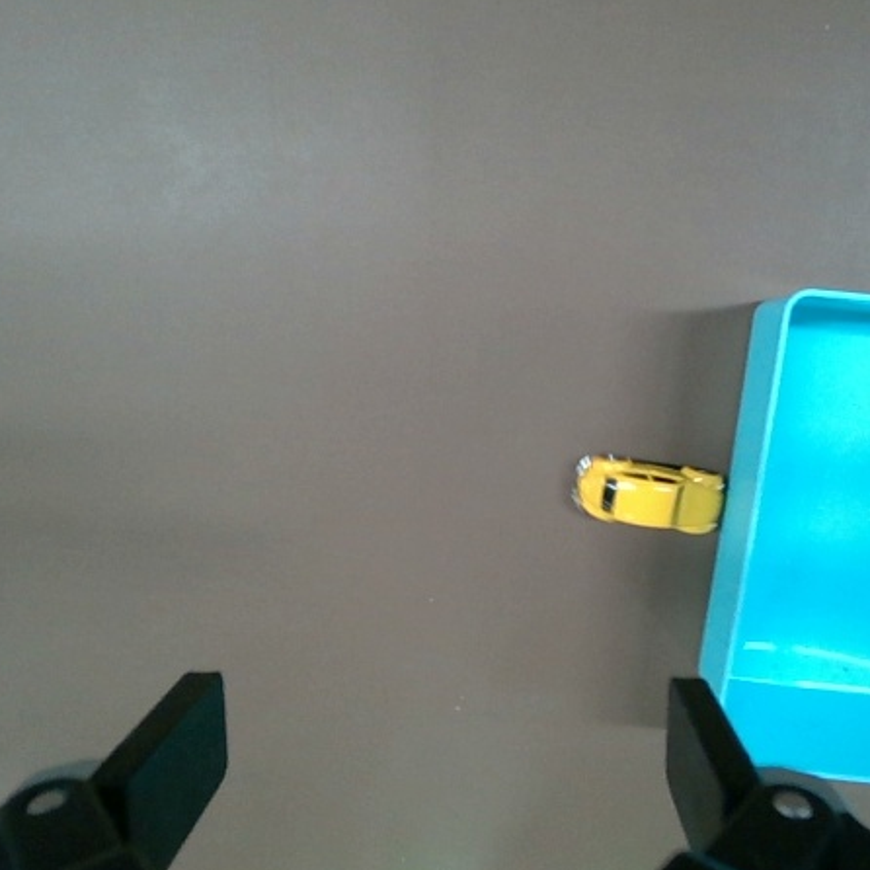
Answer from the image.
the yellow beetle car distance along gripper axis: 0.376m
sideways move to the yellow beetle car: Right by 0.106m
